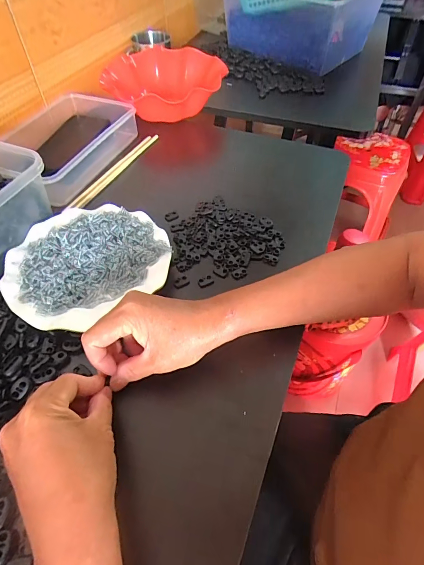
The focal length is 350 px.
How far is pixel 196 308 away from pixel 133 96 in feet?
1.85

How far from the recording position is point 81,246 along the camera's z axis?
40.6cm

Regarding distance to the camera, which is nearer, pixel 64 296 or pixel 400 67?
pixel 64 296

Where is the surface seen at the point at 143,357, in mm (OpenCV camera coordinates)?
(-60, 65, 301)

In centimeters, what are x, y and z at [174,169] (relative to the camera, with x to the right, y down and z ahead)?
(-7.5, -22.7, 69.6)

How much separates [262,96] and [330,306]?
578mm

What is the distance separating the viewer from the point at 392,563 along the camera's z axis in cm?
25.5

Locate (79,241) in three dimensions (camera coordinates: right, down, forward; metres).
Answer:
(-0.156, -0.049, 0.409)

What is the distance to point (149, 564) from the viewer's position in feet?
0.95

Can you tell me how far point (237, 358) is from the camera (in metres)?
0.34

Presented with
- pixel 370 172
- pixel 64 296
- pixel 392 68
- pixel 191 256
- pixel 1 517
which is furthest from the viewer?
pixel 392 68

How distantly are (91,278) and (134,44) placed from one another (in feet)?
2.01

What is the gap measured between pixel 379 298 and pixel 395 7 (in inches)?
48.59

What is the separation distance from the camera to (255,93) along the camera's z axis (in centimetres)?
75.1

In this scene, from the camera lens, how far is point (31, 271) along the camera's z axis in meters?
0.39

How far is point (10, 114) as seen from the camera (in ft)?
1.76

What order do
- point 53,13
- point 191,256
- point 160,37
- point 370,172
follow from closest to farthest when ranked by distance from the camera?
point 191,256 < point 53,13 < point 160,37 < point 370,172

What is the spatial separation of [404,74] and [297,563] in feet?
4.89

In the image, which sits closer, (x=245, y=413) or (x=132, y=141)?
(x=245, y=413)

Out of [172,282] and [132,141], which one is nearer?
[172,282]

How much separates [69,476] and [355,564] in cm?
24.3

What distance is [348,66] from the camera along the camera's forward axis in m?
0.88

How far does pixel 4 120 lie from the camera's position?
1.733 feet
